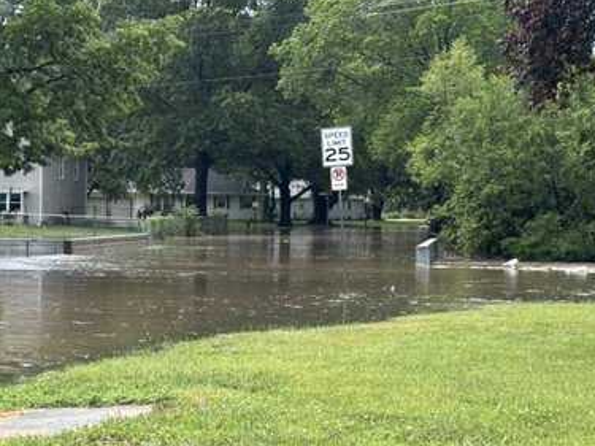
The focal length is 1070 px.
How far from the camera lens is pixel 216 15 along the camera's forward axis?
231 feet

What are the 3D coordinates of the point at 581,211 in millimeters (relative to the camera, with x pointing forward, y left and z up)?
(36935, -9549, 387)

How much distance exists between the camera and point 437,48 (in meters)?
56.0

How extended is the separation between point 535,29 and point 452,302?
993 cm

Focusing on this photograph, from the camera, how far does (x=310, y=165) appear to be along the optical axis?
255 feet

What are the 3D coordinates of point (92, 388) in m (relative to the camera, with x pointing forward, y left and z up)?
(9.60, 1.86, -1.50)

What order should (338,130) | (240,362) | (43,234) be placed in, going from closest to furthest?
(240,362) < (338,130) < (43,234)

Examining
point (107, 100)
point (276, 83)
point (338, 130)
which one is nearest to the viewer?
point (338, 130)

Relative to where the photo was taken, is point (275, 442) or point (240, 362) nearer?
point (275, 442)

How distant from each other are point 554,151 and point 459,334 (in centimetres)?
2424

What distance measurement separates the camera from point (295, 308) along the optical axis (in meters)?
19.5

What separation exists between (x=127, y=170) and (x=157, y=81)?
6600 millimetres

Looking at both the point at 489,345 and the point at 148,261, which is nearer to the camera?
the point at 489,345

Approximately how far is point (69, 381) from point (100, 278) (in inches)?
624

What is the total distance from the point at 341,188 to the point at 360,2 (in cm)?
3481

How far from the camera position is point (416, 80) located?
5701 cm

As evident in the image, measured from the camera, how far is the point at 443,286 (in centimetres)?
2535

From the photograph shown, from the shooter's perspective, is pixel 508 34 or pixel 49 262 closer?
pixel 508 34

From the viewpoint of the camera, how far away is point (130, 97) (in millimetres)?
31941

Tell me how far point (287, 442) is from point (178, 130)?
6502 centimetres

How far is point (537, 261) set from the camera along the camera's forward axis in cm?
3647

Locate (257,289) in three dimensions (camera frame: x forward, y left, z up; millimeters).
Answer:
(23653, 881, -1474)

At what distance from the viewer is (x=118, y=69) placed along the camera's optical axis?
99.7 feet
